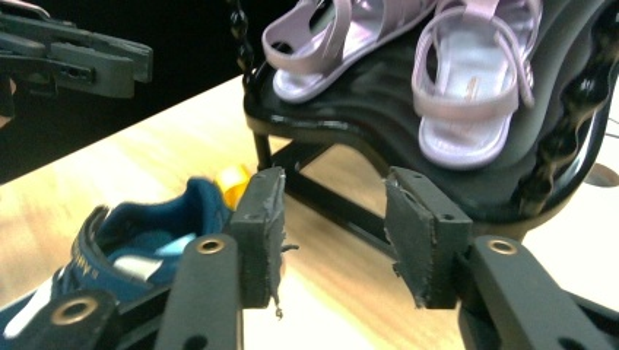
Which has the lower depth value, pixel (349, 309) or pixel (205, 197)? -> Pixel (205, 197).
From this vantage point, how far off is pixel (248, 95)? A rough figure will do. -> Around 12 in.
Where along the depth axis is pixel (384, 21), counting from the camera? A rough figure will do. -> Around 10 in.
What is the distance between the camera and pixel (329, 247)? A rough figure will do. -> Around 12 in.
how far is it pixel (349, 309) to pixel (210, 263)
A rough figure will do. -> Around 8 in.
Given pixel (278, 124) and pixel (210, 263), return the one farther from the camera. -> Pixel (278, 124).
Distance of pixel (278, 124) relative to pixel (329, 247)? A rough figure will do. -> Around 5 in.
